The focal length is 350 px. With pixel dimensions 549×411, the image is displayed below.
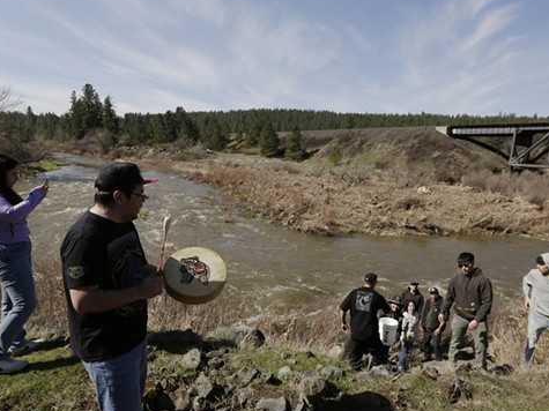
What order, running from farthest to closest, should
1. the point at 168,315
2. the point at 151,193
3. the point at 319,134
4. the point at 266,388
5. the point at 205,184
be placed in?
the point at 319,134 > the point at 205,184 > the point at 151,193 > the point at 168,315 > the point at 266,388

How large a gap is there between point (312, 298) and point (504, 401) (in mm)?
7012

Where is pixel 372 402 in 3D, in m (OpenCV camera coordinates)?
(0.99, 1.98, 3.41)

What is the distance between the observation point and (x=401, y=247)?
15876 mm

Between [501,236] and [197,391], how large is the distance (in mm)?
19701

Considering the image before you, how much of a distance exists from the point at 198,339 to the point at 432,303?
15.4 feet

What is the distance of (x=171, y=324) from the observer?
5.95 meters

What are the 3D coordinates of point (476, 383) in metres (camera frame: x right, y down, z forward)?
(2.25, 1.98, 3.69)

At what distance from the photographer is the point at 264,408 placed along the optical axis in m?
3.23

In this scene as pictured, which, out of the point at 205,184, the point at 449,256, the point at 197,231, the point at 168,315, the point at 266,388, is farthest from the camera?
the point at 205,184

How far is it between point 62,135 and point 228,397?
88.3 meters

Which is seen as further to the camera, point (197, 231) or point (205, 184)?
point (205, 184)

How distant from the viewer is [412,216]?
1921cm

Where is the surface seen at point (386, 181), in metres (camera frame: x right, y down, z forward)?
(9.35, -1.95, 28.67)

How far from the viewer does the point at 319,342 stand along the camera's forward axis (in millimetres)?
6183

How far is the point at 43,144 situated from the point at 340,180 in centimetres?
3823

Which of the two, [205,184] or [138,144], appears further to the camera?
[138,144]

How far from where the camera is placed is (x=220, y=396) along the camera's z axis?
3374mm

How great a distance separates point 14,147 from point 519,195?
39.0 m

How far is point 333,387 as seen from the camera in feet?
11.9

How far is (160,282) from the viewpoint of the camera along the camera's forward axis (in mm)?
2304

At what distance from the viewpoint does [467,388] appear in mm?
3569

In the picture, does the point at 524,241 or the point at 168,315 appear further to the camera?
the point at 524,241
